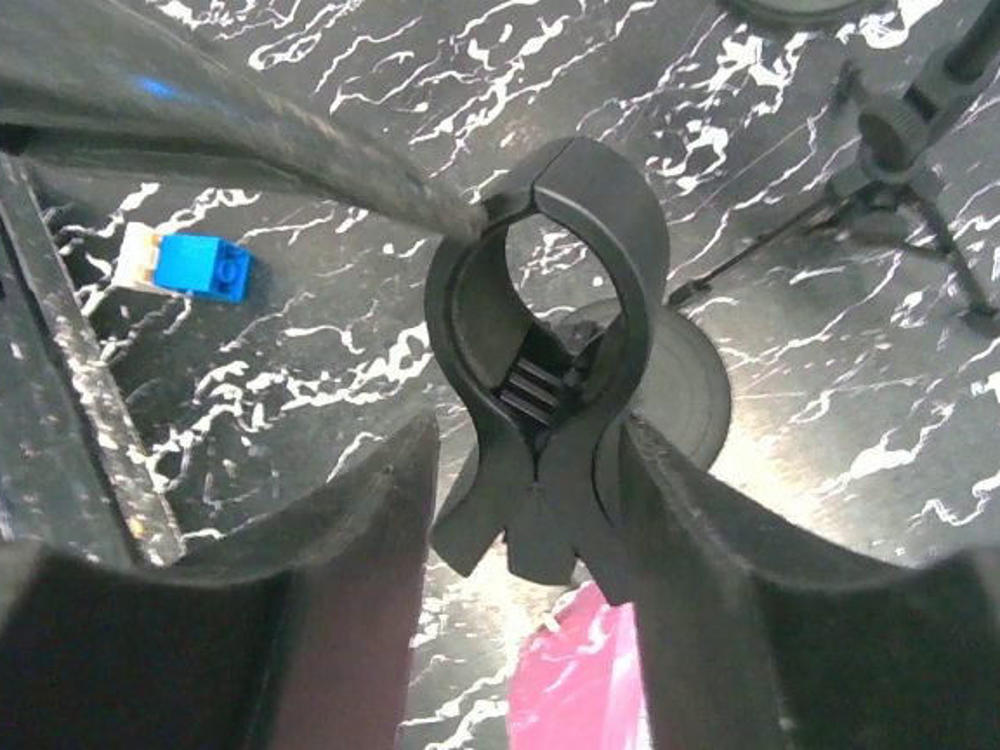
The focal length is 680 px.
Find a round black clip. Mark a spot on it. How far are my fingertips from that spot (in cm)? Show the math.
Where the fingertips would meet: at (527, 431), depth ≈ 14.9 cm
Round black clip: at (542, 393), depth ≈ 14.4 cm
Ahead = object depth - fingertip depth = 14.4 - 14.9 = -0.5 cm
Right of the fingertips ≈ 0.3 cm
Down from the fingertips ≈ -0.9 cm
Total distance = sqrt(ahead^2 + right^2 + down^2) = sqrt((-0.5)^2 + 0.3^2 + (-0.9)^2) = 1.1 cm
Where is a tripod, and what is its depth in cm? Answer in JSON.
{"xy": [924, 103], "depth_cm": 20.5}
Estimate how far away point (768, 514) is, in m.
0.090
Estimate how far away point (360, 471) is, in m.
0.107
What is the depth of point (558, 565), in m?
0.158
